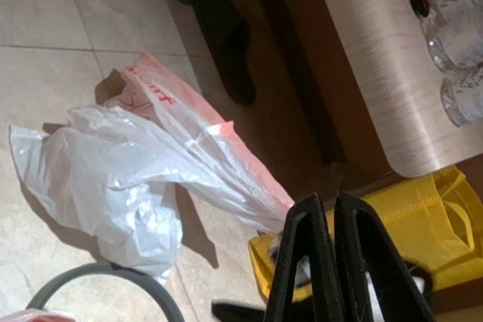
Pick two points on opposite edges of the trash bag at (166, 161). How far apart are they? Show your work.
Real size ~ 23.8 cm
Edges: (80, 230), (222, 118)
Apparent size = sqrt((222 - 80)**2 + (230 - 118)**2) = 181 px
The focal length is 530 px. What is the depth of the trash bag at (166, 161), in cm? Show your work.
Depth = focal length * real size / apparent size = 530 * 23.8 / 181 = 69.7 cm
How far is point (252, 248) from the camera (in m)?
0.968
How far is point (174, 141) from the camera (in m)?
0.700
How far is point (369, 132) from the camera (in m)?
1.203
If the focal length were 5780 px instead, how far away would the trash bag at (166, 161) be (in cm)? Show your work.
Depth = focal length * real size / apparent size = 5780 * 23.8 / 181 = 760.0 cm
